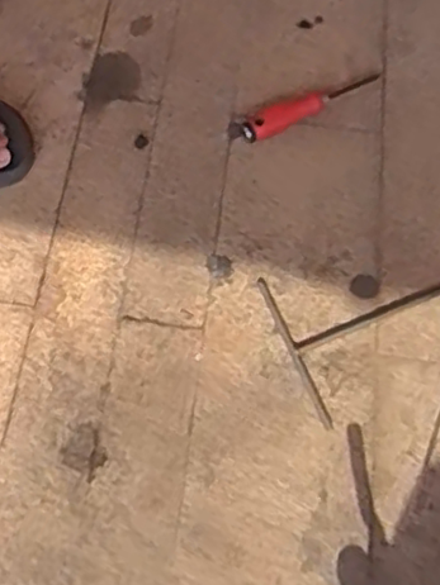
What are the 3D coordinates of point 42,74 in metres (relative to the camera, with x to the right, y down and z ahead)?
(-0.241, -0.296, 1.041)

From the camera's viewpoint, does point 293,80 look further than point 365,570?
Yes

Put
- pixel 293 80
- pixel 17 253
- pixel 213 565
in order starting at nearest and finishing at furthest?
pixel 213 565, pixel 17 253, pixel 293 80

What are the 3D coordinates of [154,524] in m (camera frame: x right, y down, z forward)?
(-0.070, 0.234, 0.880)

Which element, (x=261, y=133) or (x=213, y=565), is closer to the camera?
(x=213, y=565)

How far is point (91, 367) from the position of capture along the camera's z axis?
3.042 feet

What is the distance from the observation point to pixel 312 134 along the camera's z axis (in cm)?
104.1

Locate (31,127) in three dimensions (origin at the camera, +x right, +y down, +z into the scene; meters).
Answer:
(-0.247, -0.215, 1.010)

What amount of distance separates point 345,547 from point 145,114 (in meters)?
0.555

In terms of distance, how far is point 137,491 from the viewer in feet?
2.917

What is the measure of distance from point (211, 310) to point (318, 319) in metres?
0.126

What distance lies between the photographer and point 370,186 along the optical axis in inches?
40.22

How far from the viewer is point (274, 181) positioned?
1012 millimetres

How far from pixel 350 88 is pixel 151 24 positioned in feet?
0.949

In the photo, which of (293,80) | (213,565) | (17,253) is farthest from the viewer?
(293,80)

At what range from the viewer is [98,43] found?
1.055 meters

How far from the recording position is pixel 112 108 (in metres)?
1.027

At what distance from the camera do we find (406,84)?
108.9cm

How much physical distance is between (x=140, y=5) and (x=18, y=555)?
705mm

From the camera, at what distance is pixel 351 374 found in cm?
94.0

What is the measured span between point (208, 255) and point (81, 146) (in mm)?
220

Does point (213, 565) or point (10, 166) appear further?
point (10, 166)

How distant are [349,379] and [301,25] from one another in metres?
0.500
